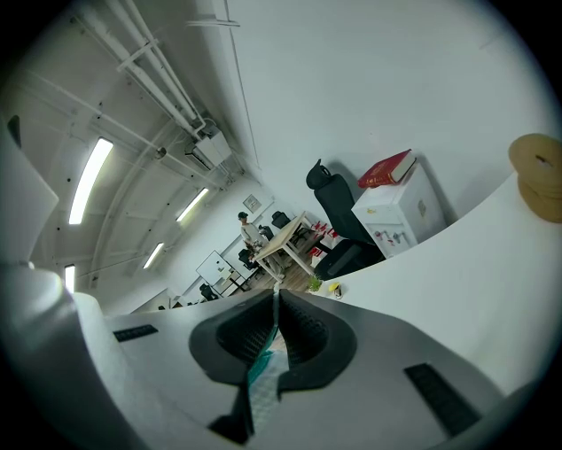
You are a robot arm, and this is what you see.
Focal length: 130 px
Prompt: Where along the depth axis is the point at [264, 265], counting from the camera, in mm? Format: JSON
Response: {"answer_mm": 2713}

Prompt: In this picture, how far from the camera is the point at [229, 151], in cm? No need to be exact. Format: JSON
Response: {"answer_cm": 282}

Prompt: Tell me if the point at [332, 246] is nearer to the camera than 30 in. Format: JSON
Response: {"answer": false}

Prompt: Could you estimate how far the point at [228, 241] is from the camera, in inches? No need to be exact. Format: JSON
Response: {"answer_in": 189}

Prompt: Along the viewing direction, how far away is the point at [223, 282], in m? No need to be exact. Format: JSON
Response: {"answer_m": 4.31}

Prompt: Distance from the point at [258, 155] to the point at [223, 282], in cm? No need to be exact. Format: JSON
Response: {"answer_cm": 419}

